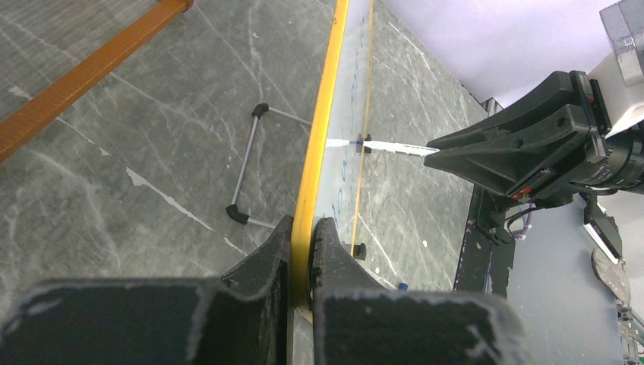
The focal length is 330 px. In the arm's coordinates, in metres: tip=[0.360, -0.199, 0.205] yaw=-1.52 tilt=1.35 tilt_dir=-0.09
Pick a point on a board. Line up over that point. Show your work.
Board: pixel (325, 185)
Spot straight below the gripper: (206, 277)
Offset right in the picture ≈ -0.005 m, after correcting for the viewing angle (in raw pixels, the point is right of the landing spot)
Offset up in the picture ≈ 0.009 m
Picture right, in the arm's axes = (cos(yaw), sin(yaw)) = (cos(-1.52), sin(-1.52)) = (0.051, -0.999)
Picture up, in the arm's axes = (-sin(yaw), cos(yaw)) = (0.999, 0.051)
Move = offset right × picture right + offset up × picture up = -0.005 × (0.051, -0.999) + 0.009 × (0.999, 0.051) = (0.009, 0.005) m
Goal = tip + move = (0.360, -0.199) + (0.009, 0.005) = (0.369, -0.194) m
Length of the move = √(0.009² + 0.005²) = 0.010 m
Lined up to begin with (within 0.02 m)? 0.010 < 0.02, so yes
